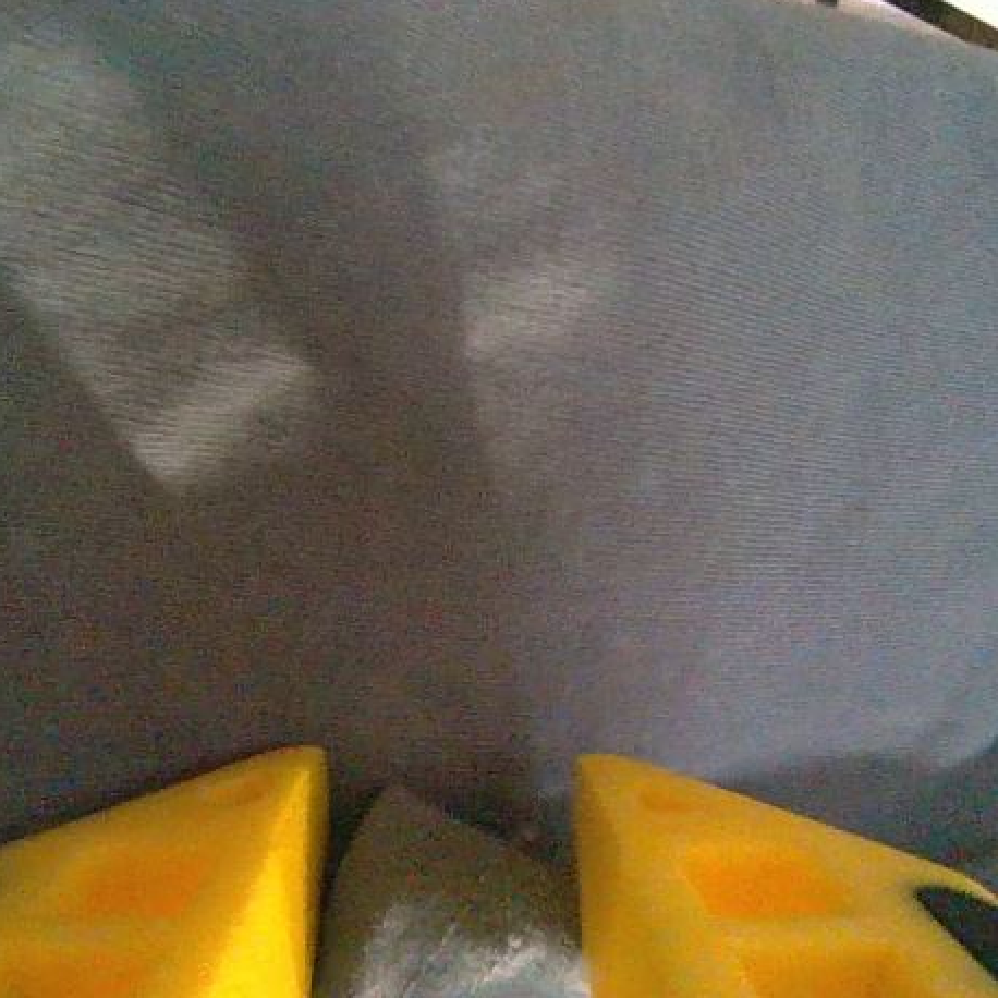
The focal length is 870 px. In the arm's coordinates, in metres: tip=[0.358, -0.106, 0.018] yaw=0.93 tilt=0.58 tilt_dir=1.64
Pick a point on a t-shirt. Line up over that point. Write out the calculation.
T-shirt: at (617, 388)
Going straight down, the gripper lands at: (451, 794)
Gap right in the picture ~ 0.027 m
Gap up in the picture ~ 0.044 m
Picture right, in the arm's axes = (cos(yaw), sin(yaw)) = (cos(0.93), sin(0.93)) = (0.598, 0.802)
Picture up, in the arm's axes = (-sin(yaw), cos(yaw)) = (-0.802, 0.598)
Move = gap right * picture right + gap up * picture up = 0.027 * (0.598, 0.802) + 0.044 * (-0.802, 0.598) = (-0.019, 0.048) m
Target = tip + move = (0.358, -0.106) + (-0.019, 0.048) = (0.339, -0.058) m
Length of the move = sqrt((-0.019)**2 + 0.048**2) = 0.052 m
Lined up to begin with (within 0.02 m)? 0.052 >= 0.02, so no
